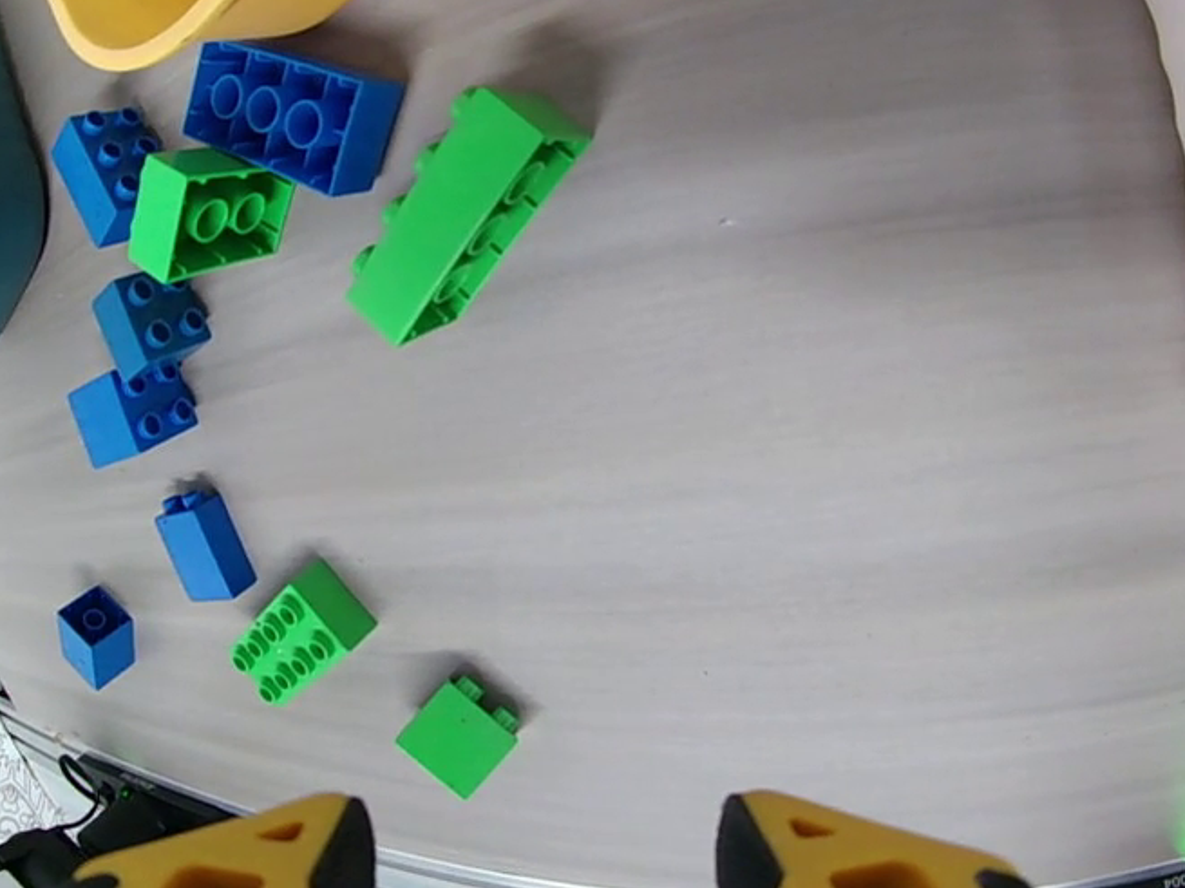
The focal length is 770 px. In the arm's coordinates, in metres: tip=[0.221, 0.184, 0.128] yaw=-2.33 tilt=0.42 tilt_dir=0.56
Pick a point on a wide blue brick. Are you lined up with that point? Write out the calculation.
Wide blue brick: at (292, 116)
Going straight down, the gripper lands at: (751, 490)
Offset right in the picture ~ -0.116 m
Offset up in the picture ~ 0.097 m
Picture right, in the arm's axes = (cos(yaw), sin(yaw)) = (cos(-2.33), sin(-2.33)) = (-0.688, -0.725)
Picture up, in the arm's axes = (-sin(yaw), cos(yaw)) = (0.725, -0.688)
Move = offset right * picture right + offset up * picture up = -0.116 * (-0.688, -0.725) + 0.097 * (0.725, -0.688) = (0.150, 0.017) m
New position = tip + move = (0.221, 0.184) + (0.150, 0.017) = (0.371, 0.201) m
Distance to move = sqrt(0.150**2 + 0.017**2) = 0.151 m
Lined up (within 0.02 m)? 0.151 >= 0.02, so no
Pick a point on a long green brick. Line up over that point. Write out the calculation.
Long green brick: at (465, 216)
Going straight down, the gripper lands at: (751, 490)
Offset right in the picture ~ -0.060 m
Offset up in the picture ~ 0.069 m
Picture right, in the arm's axes = (cos(yaw), sin(yaw)) = (cos(-2.33), sin(-2.33)) = (-0.688, -0.725)
Picture up, in the arm's axes = (-sin(yaw), cos(yaw)) = (0.725, -0.688)
Move = offset right * picture right + offset up * picture up = -0.060 * (-0.688, -0.725) + 0.069 * (0.725, -0.688) = (0.091, -0.004) m
New position = tip + move = (0.221, 0.184) + (0.091, -0.004) = (0.312, 0.180) m
Distance to move = sqrt(0.091**2 + (-0.004)**2) = 0.091 m
Lined up before the move (within 0.02 m)? 0.091 >= 0.02, so no
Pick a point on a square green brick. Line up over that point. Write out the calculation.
Square green brick: at (210, 216)
Going straight down, the gripper lands at: (751, 490)
Offset right in the picture ~ -0.143 m
Offset up in the picture ~ 0.072 m
Picture right, in the arm's axes = (cos(yaw), sin(yaw)) = (cos(-2.33), sin(-2.33)) = (-0.688, -0.725)
Picture up, in the arm's axes = (-sin(yaw), cos(yaw)) = (0.725, -0.688)
Move = offset right * picture right + offset up * picture up = -0.143 * (-0.688, -0.725) + 0.072 * (0.725, -0.688) = (0.151, 0.054) m
New position = tip + move = (0.221, 0.184) + (0.151, 0.054) = (0.372, 0.238) m
Distance to move = sqrt(0.151**2 + 0.054**2) = 0.160 m
Lined up before the move (within 0.02 m)? 0.160 >= 0.02, so no
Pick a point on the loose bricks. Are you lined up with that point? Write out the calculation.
Loose bricks: at (149, 324)
Going straight down, the gripper lands at: (751, 490)
Offset right in the picture ~ -0.185 m
Offset up in the picture ~ 0.040 m
Picture right, in the arm's axes = (cos(yaw), sin(yaw)) = (cos(-2.33), sin(-2.33)) = (-0.688, -0.725)
Picture up, in the arm's axes = (-sin(yaw), cos(yaw)) = (0.725, -0.688)
Move = offset right * picture right + offset up * picture up = -0.185 * (-0.688, -0.725) + 0.040 * (0.725, -0.688) = (0.156, 0.107) m
New position = tip + move = (0.221, 0.184) + (0.156, 0.107) = (0.377, 0.291) m
Distance to move = sqrt(0.156**2 + 0.107**2) = 0.189 m
Lined up (within 0.02 m)? 0.189 >= 0.02, so no
